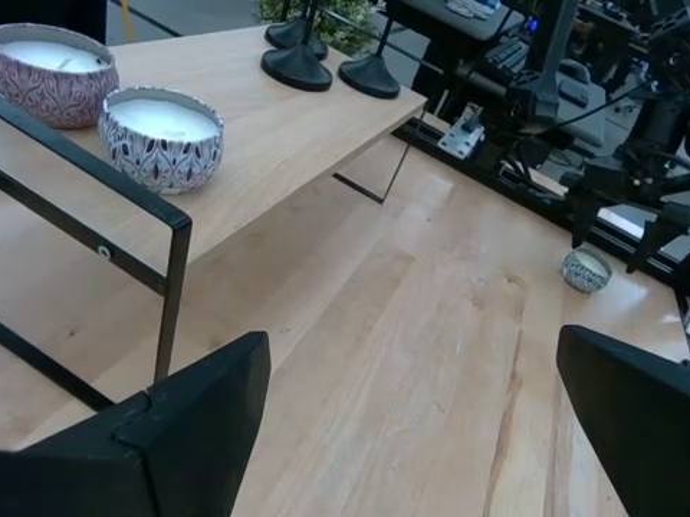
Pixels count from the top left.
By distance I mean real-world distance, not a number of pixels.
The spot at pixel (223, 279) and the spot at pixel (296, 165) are 5.9 inches apart.
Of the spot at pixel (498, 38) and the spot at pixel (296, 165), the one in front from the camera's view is the spot at pixel (296, 165).
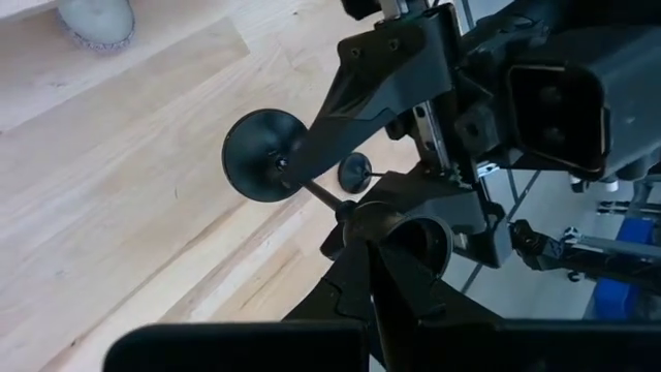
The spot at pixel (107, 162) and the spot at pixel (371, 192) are 11.6 inches apart.
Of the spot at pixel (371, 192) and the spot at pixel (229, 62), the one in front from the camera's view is the spot at pixel (371, 192).
